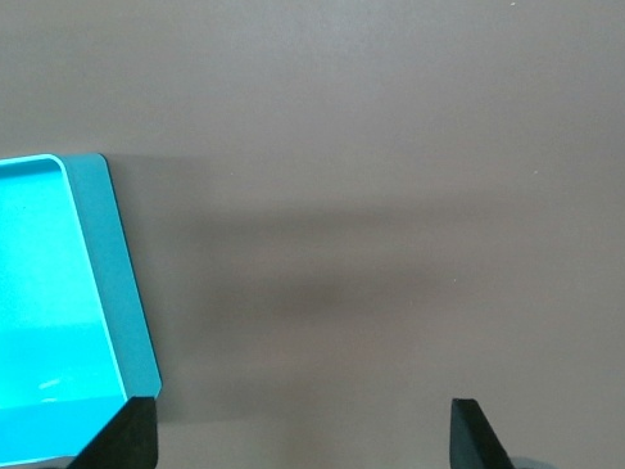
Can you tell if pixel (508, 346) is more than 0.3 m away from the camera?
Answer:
Yes
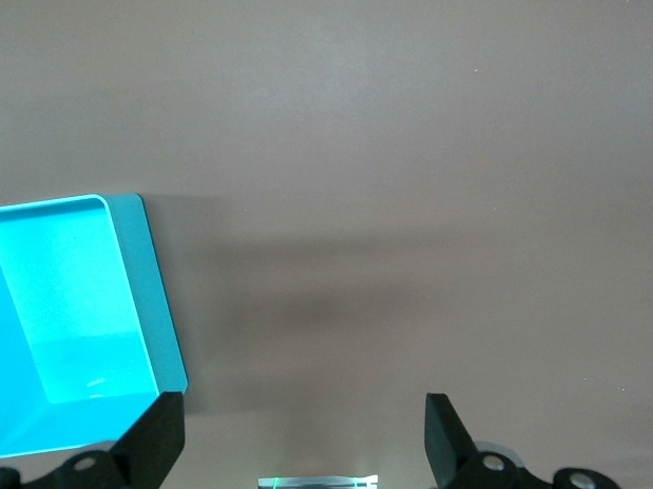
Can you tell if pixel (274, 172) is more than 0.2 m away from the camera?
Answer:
Yes
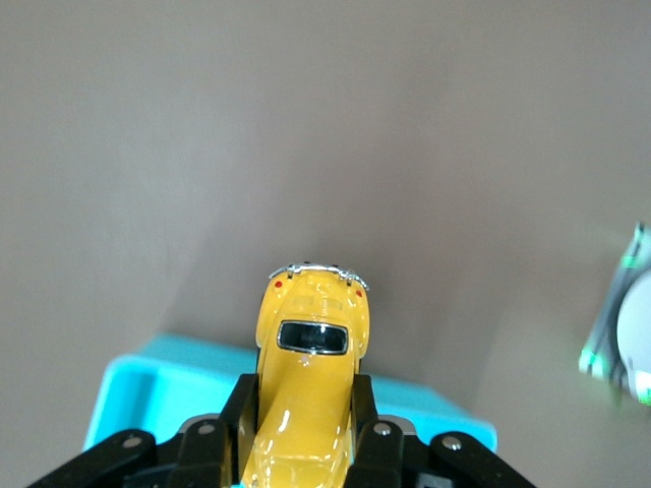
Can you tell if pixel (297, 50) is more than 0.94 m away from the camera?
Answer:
No
